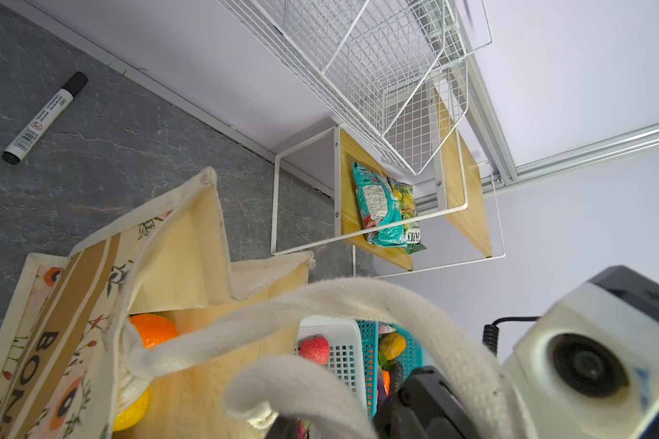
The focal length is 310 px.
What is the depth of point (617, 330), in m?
0.09
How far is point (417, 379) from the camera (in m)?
0.15
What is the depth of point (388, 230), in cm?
59.9
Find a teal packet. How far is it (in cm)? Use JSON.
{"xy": [377, 203], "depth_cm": 55.2}
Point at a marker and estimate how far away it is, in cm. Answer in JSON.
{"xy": [29, 136], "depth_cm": 32.8}
